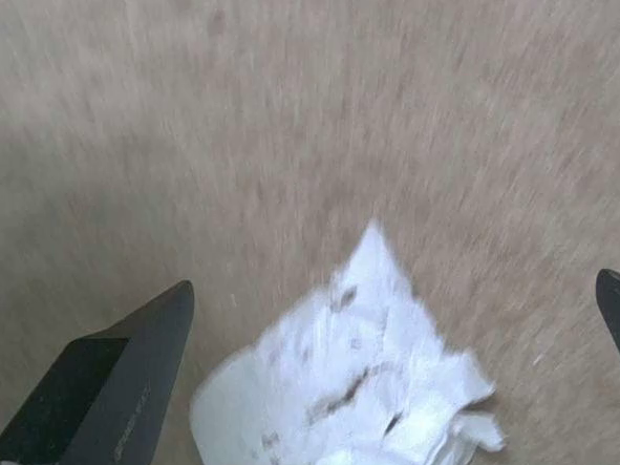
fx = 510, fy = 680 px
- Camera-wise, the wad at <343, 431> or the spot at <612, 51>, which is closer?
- the wad at <343, 431>
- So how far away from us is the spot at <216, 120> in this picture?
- 30.9 centimetres
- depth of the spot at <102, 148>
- 31.1 centimetres
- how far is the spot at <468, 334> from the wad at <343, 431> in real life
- 7.1 centimetres
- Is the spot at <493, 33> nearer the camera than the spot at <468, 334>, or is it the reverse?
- the spot at <468, 334>
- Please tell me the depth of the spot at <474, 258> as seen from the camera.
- 25.2 centimetres
